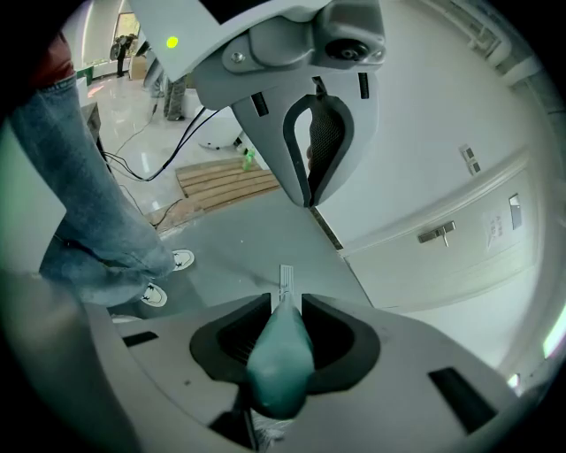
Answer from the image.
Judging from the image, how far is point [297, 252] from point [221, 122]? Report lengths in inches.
About 72.7 inches apart.

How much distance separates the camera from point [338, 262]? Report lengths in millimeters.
The camera is 1560 millimeters from point [338, 262].

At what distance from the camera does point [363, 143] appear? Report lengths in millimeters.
82 millimeters from the camera.

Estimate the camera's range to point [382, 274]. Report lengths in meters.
I'd estimate 1.365 meters.

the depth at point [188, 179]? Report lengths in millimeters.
I'd estimate 1168 millimeters.

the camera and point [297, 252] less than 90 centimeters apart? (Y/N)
N

